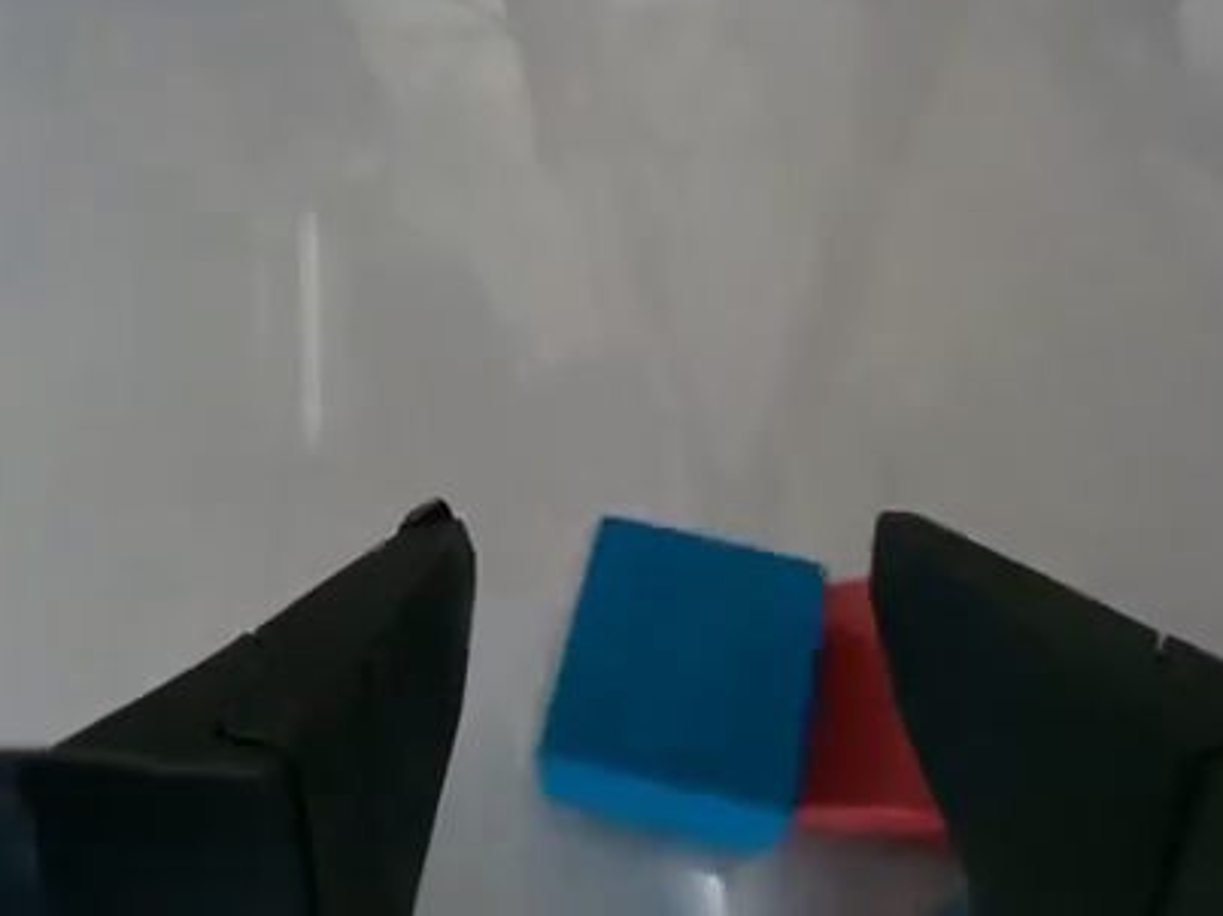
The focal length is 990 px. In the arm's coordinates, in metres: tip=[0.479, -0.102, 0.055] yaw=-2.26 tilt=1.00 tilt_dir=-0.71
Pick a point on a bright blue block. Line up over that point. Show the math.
Bright blue block: at (669, 674)
Where the gripper would land: (670, 592)
Error right in the picture ≈ 0.000 m
Error up in the picture ≈ -0.011 m
Picture right, in the arm's axes = (cos(yaw), sin(yaw)) = (cos(-2.26), sin(-2.26)) = (-0.636, -0.772)
Picture up, in the arm's axes = (-sin(yaw), cos(yaw)) = (0.772, -0.636)
Move = error right × picture right + error up × picture up = 0.000 × (-0.636, -0.772) + (-0.011) × (0.772, -0.636) = (-0.008, 0.007) m
Target = tip + move = (0.479, -0.102) + (-0.008, 0.007) = (0.471, -0.095) m
Length of the move = √((-0.008)² + 0.007²) = 0.011 m
Lined up before moving (within 0.02 m)? 0.011 < 0.02, so yes
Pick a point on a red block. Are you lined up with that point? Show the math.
Red block: at (869, 753)
Where the gripper would land: (670, 592)
Error right in the picture ≈ 0.025 m
Error up in the picture ≈ -0.016 m
Picture right, in the arm's axes = (cos(yaw), sin(yaw)) = (cos(-2.26), sin(-2.26)) = (-0.636, -0.772)
Picture up, in the arm's axes = (-sin(yaw), cos(yaw)) = (0.772, -0.636)
Move = error right × picture right + error up × picture up = 0.025 × (-0.636, -0.772) + (-0.016) × (0.772, -0.636) = (-0.028, -0.009) m
Target = tip + move = (0.479, -0.102) + (-0.028, -0.009) = (0.451, -0.111) m
Length of the move = √((-0.028)² + (-0.009)²) = 0.029 m
Lined up (within 0.02 m)? 0.029 ≥ 0.02, so no
